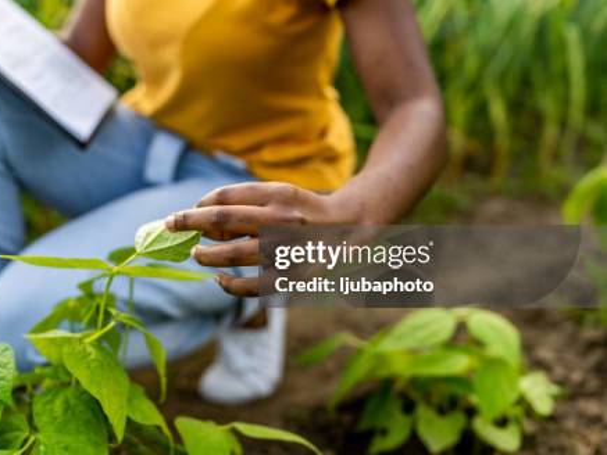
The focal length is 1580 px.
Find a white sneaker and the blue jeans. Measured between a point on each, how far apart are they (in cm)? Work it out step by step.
White sneaker: pixel (246, 362), depth ≈ 162.6 cm
Blue jeans: pixel (64, 176), depth ≈ 159.1 cm
Difference in the image plane ≈ 26.6 cm
Depth difference = 162.6 − 159.1 = 3.5 cm
Total distance = √(difference in the image plane² + depth difference²) = √(26.6² + 3.5²) = 26.8 cm
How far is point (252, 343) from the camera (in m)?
1.63
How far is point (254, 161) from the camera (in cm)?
153.2
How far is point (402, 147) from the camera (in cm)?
130.4
